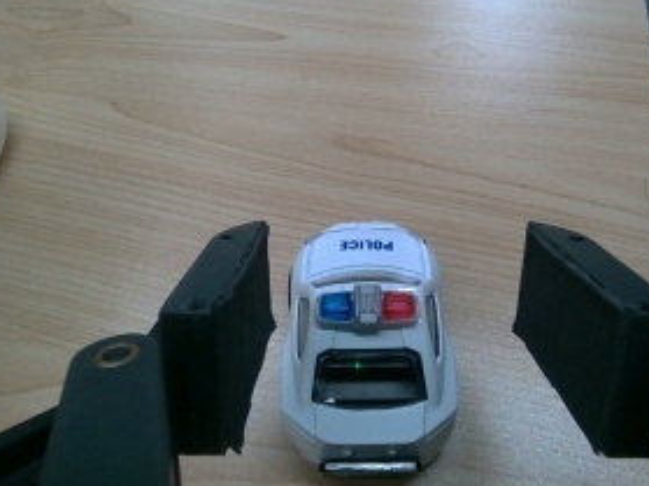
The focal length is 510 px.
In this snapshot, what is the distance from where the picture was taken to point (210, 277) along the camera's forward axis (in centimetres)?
8.0

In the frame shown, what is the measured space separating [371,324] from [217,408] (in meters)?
0.041

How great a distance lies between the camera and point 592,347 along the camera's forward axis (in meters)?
0.074

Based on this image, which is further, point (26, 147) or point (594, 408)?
point (26, 147)

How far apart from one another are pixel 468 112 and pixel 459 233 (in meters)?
0.054

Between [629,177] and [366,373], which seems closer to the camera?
[366,373]

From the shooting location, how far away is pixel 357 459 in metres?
0.107

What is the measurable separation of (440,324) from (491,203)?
64 millimetres

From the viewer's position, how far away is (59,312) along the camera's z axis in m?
0.155

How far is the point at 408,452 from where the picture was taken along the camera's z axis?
0.105 m

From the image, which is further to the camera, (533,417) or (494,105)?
(494,105)

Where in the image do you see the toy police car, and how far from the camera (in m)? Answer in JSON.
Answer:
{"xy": [368, 331], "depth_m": 0.107}

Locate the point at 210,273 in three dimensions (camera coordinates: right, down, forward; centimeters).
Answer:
(-1.8, 0.5, 8.1)

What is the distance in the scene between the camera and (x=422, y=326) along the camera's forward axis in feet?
0.353

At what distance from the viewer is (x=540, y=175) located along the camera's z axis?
0.548ft

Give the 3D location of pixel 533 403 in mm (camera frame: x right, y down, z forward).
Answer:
(55, 42, 130)

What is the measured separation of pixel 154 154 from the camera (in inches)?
7.27

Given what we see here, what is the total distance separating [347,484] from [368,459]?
0.072ft
